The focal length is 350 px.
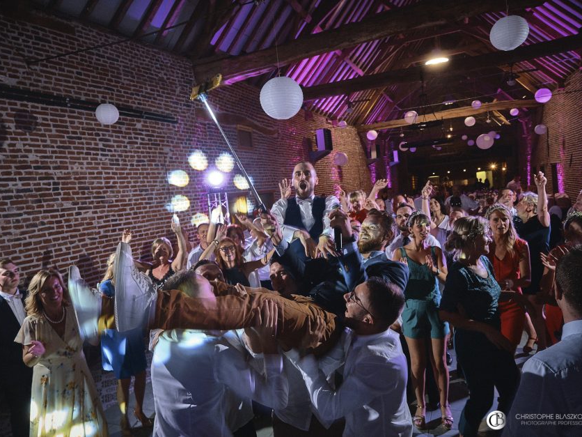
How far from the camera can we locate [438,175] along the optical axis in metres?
26.7

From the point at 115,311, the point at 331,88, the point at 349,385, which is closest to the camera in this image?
the point at 115,311

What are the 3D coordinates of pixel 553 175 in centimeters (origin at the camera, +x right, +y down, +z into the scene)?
(1017, -167, 1395)

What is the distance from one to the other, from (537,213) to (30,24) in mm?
6076

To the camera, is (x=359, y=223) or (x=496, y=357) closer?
(x=496, y=357)

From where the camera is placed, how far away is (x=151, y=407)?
3.31 m

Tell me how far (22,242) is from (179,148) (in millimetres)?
2927

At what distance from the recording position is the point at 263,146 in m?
8.67

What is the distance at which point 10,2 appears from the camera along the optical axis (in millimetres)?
3760

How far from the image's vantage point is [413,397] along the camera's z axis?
3218 mm

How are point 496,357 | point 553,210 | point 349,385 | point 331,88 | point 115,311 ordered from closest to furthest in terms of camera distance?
point 115,311
point 349,385
point 496,357
point 553,210
point 331,88

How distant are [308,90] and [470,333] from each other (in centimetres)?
780

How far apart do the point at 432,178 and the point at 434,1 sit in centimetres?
2331

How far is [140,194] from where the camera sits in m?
5.26

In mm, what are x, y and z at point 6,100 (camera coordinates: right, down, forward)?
(-3142, -1307, 3764)

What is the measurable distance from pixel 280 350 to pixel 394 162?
20536 mm

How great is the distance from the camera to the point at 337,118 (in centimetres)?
1342

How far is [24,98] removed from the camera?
3.92 metres

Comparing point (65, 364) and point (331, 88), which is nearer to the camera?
point (65, 364)

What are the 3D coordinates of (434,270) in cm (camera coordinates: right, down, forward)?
(121, 44, 302)

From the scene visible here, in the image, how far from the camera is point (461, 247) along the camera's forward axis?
2263 mm

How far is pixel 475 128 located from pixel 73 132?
23562mm

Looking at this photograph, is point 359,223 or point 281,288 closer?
point 281,288
